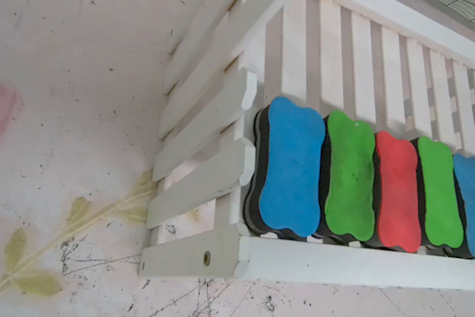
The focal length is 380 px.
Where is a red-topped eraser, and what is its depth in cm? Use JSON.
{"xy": [395, 154], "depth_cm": 24.9}
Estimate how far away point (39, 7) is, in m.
0.31
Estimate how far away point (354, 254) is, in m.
0.22
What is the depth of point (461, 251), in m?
0.27
